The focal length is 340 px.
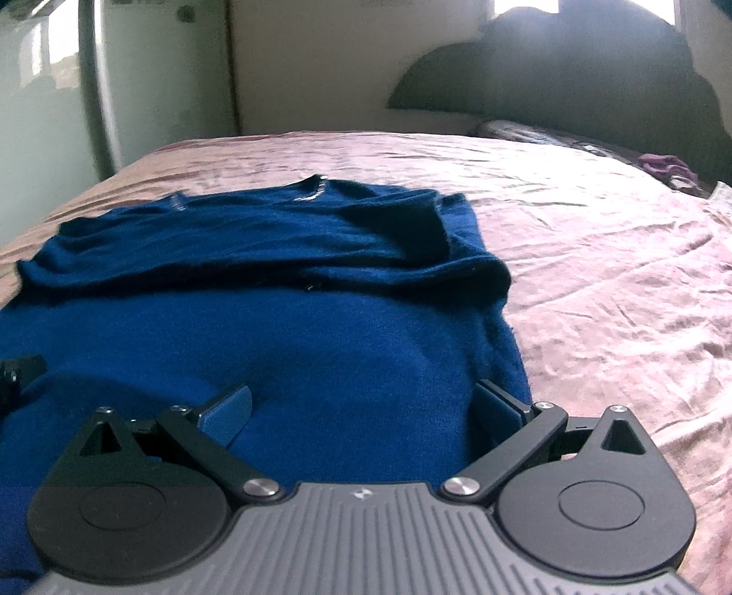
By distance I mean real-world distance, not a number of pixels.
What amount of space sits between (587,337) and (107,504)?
0.224 metres

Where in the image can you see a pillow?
(526, 133)

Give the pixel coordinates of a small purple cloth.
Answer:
(664, 165)

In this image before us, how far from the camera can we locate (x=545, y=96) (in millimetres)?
1141

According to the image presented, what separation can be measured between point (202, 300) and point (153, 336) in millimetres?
41

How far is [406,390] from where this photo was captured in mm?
149

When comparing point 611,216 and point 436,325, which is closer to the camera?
point 436,325

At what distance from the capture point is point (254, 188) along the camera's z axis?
0.375 m

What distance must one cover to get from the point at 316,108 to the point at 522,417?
1643 millimetres

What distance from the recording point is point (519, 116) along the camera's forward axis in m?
1.232

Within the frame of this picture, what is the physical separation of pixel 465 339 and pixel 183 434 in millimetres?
141

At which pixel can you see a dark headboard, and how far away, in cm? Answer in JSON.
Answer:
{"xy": [572, 78], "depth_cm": 104.4}

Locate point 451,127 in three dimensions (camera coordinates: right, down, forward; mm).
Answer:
(391, -803, 1342)

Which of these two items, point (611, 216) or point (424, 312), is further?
point (611, 216)

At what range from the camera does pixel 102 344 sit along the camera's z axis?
0.545 ft

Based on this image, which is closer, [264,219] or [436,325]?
[436,325]

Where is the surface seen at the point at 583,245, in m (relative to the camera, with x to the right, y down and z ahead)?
(0.202, -0.056, 0.263)

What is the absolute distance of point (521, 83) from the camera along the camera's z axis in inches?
44.80

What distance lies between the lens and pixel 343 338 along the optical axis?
17.5 centimetres

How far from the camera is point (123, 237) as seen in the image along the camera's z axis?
0.899ft
